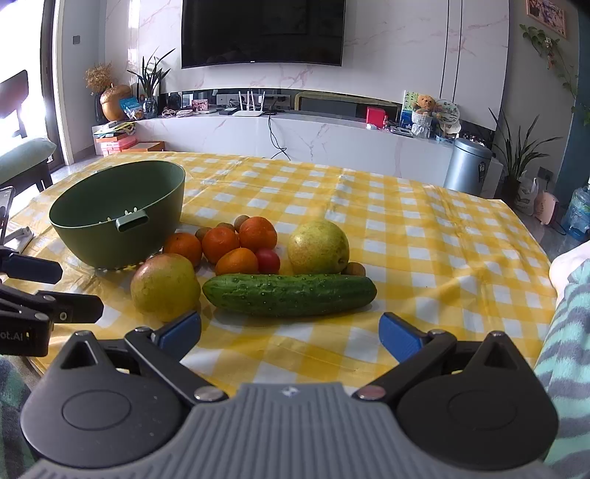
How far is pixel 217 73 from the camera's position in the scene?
178.8cm

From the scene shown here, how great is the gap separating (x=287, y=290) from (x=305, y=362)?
65mm

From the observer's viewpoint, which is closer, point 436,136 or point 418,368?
point 418,368

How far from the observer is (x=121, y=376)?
0.183 feet

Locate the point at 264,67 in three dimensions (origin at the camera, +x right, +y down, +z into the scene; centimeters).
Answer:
(-18.5, -131.6, 170.1)

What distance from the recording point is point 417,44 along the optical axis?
1343 mm

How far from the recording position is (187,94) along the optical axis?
1.968 m

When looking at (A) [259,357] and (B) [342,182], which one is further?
(B) [342,182]

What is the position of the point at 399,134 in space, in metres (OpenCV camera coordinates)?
(0.694, -0.719, 1.555)

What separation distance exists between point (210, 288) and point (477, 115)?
6.985 feet

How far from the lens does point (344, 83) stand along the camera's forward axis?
5.419 feet

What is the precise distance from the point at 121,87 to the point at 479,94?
2914mm

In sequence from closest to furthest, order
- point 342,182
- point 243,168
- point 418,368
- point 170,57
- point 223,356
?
1. point 418,368
2. point 223,356
3. point 342,182
4. point 243,168
5. point 170,57

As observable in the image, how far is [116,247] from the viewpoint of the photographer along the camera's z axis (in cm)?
25.6

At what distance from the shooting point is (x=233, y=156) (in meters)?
0.642

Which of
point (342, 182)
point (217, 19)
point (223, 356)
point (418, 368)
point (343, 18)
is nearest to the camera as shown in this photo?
point (418, 368)

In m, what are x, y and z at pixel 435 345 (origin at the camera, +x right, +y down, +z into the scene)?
(0.048, 0.032, 0.079)

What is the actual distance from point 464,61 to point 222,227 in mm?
2053

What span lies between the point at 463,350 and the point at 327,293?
6.69 inches

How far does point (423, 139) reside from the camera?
155.0 cm

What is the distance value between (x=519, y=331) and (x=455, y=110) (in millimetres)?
1851

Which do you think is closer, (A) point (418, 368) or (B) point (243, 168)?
(A) point (418, 368)

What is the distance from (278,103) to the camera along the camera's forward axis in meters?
1.849
